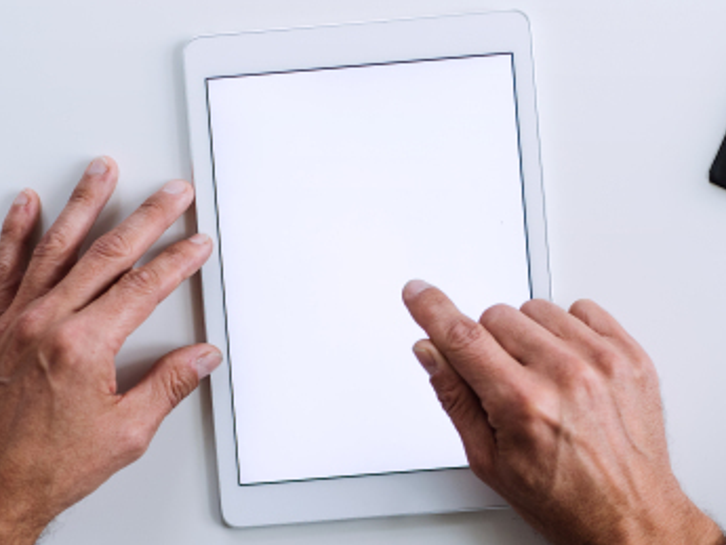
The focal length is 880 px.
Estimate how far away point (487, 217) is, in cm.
42.0
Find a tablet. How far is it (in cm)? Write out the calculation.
Position in the image: (346, 249)
Edge pixels: (312, 518), (392, 22)
Size in the image = √((392 - 312)² + (518 - 22)²) = 502 px
Actual size ≈ 24.0 cm
Distance = focal length × actual size / size in the image = 880 × 24.0 / 502 = 42.1 cm
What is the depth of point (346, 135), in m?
0.420
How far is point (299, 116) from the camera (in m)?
0.421
